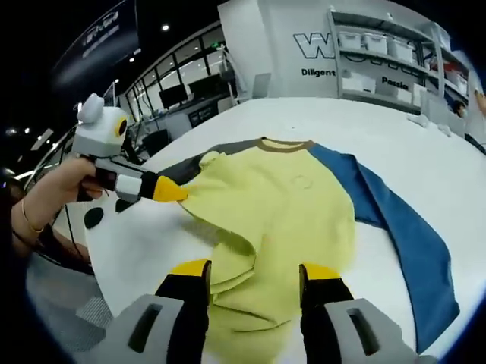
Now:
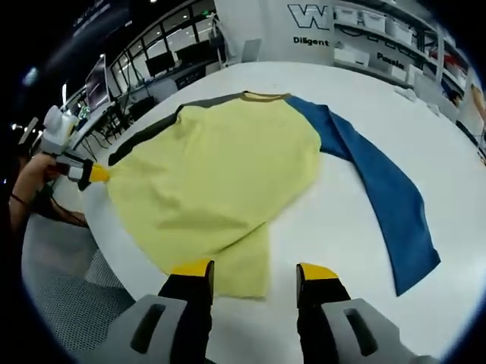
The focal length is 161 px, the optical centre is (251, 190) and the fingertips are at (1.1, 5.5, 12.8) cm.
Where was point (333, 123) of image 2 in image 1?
[363, 179]
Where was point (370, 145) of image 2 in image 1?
[402, 203]
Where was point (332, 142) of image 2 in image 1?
[364, 206]
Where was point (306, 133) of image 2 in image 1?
[336, 194]
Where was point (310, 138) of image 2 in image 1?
[342, 202]
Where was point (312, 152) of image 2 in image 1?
[346, 222]
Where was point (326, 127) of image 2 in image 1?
[355, 184]
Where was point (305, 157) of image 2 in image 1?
[339, 231]
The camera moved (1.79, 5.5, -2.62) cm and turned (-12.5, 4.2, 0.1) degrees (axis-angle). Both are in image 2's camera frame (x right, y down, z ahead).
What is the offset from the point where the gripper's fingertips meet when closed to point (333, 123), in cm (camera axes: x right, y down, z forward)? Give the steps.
Match in image 1: (363, 179)
Lens distortion: too large to triangulate
Depth by eye: about 24.4 cm
Right of the camera: about 14.7 cm
Down from the camera: about -12.2 cm
From the fingertips = (right, down, depth) - fingertips = (14.7, -12.2, 24.4) - (1.1, 5.5, 12.8) = (13.6, -17.7, 11.6) cm
If I closed now, would that point be between the fingertips? no
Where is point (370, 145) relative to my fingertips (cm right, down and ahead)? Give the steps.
Match in image 1: (402, 203)
Lens distortion: too large to triangulate
Depth by eye: about 20.2 cm
Right of the camera: about 19.4 cm
Down from the camera: about -7.3 cm
From the fingertips = (right, down, depth) - fingertips = (19.4, -7.3, 20.2) - (1.1, 5.5, 12.8) = (18.3, -12.8, 7.4) cm
If I closed now, would that point be between the fingertips? no
